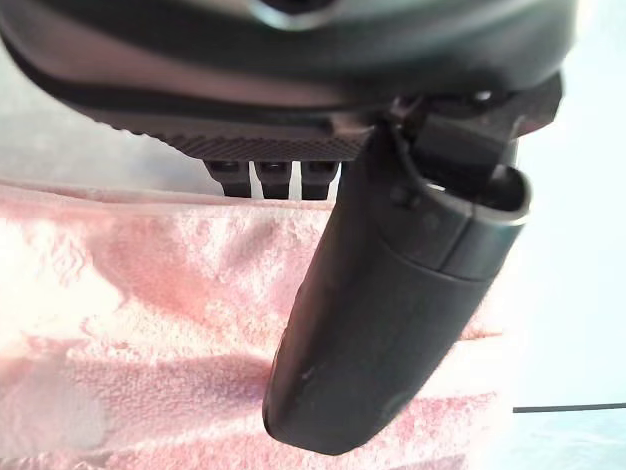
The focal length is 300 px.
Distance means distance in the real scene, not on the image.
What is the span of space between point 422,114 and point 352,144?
2.3 cm

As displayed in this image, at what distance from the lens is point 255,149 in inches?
2.99

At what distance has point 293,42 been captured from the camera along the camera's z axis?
0.04 m

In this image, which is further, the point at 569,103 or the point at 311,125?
the point at 569,103

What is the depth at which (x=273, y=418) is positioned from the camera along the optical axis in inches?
3.57

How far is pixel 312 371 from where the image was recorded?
0.07 m

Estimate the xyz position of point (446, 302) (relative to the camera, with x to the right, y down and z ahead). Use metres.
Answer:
(0.024, 0.012, 0.054)

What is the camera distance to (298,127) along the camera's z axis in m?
0.06

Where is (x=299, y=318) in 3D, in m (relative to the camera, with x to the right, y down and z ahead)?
(-0.003, 0.021, 0.074)

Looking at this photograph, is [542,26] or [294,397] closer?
[542,26]

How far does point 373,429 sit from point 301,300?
40 millimetres

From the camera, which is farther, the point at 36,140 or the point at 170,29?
the point at 36,140

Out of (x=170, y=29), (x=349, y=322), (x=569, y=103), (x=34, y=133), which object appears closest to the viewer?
(x=170, y=29)

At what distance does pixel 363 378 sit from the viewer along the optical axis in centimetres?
6.8

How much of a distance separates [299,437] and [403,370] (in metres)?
0.05

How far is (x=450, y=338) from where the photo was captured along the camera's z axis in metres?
0.06

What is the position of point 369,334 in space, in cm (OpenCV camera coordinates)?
(1.2, 2.1, 6.1)

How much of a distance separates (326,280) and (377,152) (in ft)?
0.09

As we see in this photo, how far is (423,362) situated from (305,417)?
1.53 inches

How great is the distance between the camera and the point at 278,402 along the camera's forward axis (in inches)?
3.39

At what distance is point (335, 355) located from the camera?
0.07 metres

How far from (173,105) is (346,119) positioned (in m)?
0.03

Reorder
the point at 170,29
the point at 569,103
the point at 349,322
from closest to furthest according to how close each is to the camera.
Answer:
the point at 170,29 < the point at 349,322 < the point at 569,103
